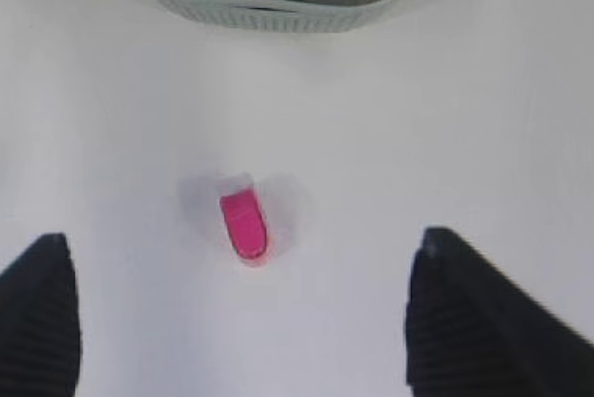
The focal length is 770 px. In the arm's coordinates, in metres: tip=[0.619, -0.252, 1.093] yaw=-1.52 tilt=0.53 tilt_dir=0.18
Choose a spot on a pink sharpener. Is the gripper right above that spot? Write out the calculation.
Pink sharpener: at (243, 214)
Where the gripper would land: (266, 190)
Offset right in the picture ≈ -0.012 m
Offset up in the picture ≈ -0.010 m
Picture right, in the arm's axes = (cos(yaw), sin(yaw)) = (cos(-1.52), sin(-1.52)) = (0.051, -0.999)
Picture up, in the arm's axes = (-sin(yaw), cos(yaw)) = (0.999, 0.051)
Move = offset right × picture right + offset up × picture up = -0.012 × (0.051, -0.999) + (-0.010) × (0.999, 0.051) = (-0.011, 0.011) m
Target = tip + move = (0.619, -0.252) + (-0.011, 0.011) = (0.608, -0.241) m
Distance to move = √((-0.011)² + 0.011²) = 0.016 m
Lined up (within 0.02 m)? 0.016 < 0.02, so yes
